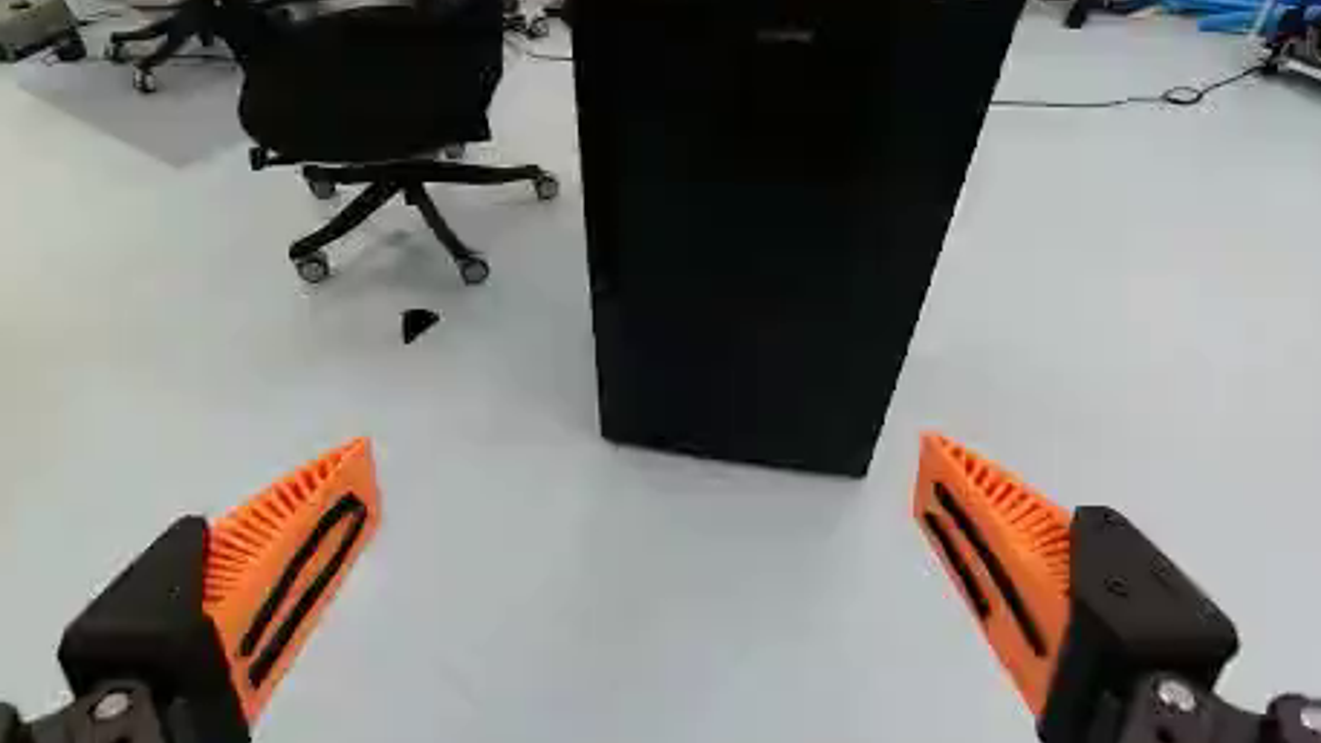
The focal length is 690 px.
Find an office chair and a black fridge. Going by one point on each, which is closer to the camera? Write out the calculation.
Office chair: at (356, 1), depth ≈ 145.5 cm
Black fridge: at (781, 203), depth ≈ 83.9 cm
Comparison: 83.9 < 145.5
Closer to the camera: black fridge
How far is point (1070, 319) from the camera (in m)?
1.44
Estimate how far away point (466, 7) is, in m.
1.39
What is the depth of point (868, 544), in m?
1.06
